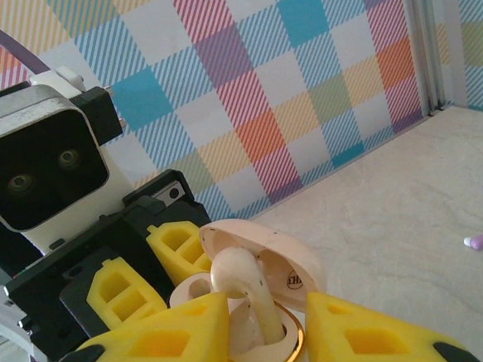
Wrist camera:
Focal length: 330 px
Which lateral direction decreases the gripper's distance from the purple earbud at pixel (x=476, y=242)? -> right
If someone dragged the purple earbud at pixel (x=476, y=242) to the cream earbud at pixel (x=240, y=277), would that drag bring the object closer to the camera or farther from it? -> closer
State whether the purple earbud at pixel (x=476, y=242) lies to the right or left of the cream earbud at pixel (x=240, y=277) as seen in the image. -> right
